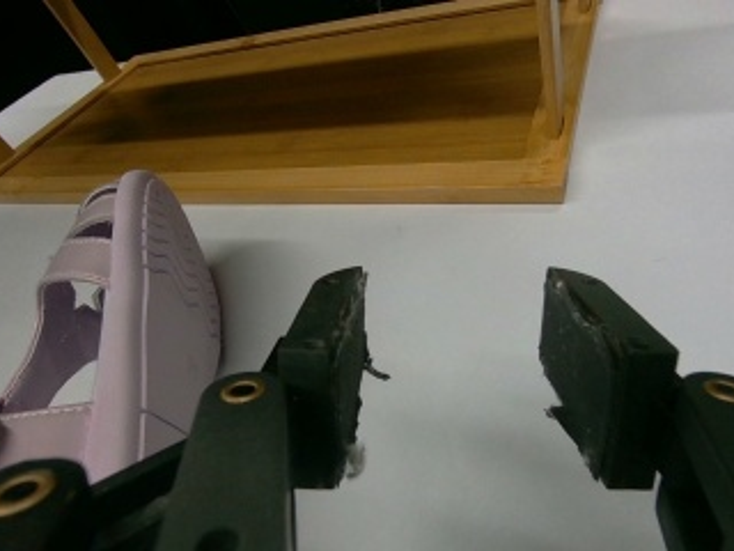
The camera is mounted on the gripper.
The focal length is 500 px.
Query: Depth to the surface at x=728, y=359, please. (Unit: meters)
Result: around 0.138m
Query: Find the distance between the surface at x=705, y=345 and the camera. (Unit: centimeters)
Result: around 14.4cm
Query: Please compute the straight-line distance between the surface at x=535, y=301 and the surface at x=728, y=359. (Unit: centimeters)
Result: around 6.1cm
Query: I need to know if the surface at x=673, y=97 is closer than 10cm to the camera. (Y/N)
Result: N
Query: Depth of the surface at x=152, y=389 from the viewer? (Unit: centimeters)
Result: around 14.0cm
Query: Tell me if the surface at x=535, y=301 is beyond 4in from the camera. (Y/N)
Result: Y
